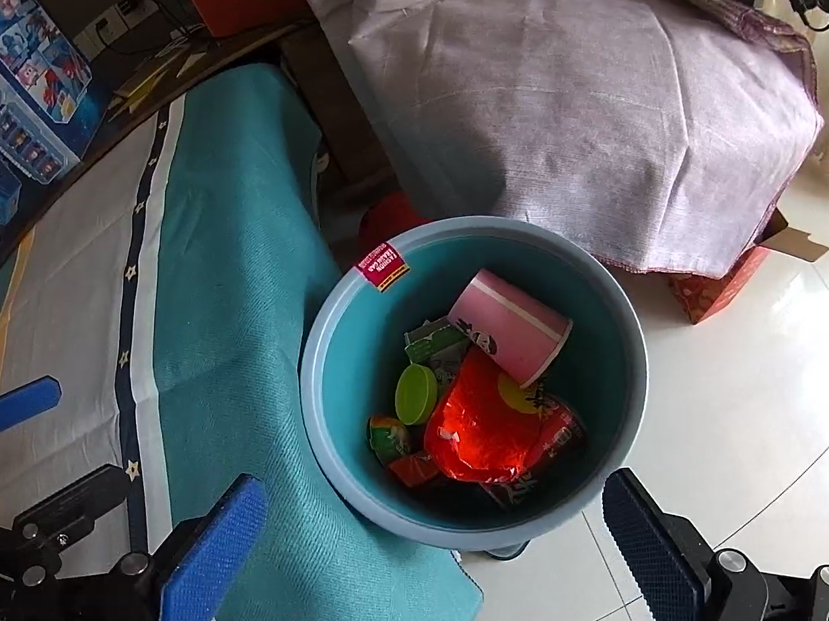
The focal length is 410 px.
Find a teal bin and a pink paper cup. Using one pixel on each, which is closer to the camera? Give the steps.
Teal bin: pixel (352, 357), depth ≈ 33.6 cm
Pink paper cup: pixel (509, 324), depth ≈ 30.5 cm
Depths: 30.5 < 33.6
Closer: pink paper cup
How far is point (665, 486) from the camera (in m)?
0.58
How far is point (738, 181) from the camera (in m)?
0.31
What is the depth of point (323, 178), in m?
0.66
